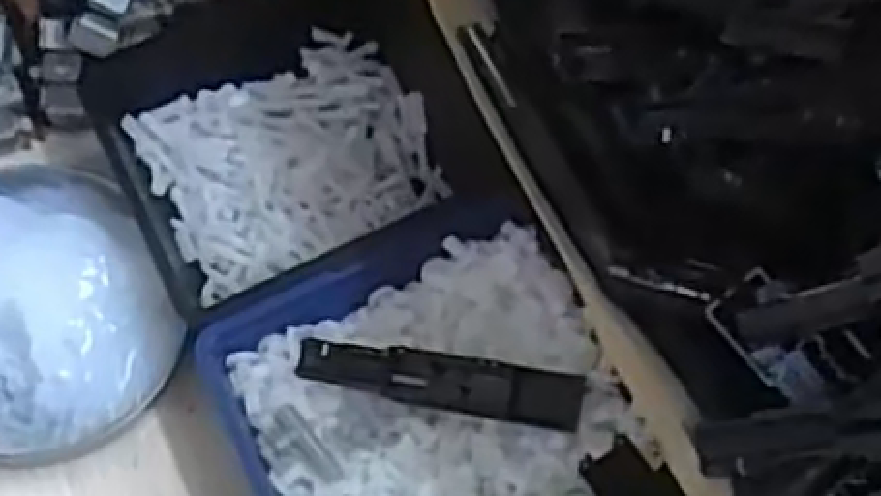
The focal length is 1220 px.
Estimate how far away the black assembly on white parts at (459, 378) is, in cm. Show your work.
Edges: (298, 357), (582, 405)
Physical size ≈ 11.9 cm
Size in the image = √((582 − 298)² + (405 − 357)²) = 288 px
Distance from the camera = focal length × physical size / size in the image = 1220 × 11.9 / 288 = 50.4 cm
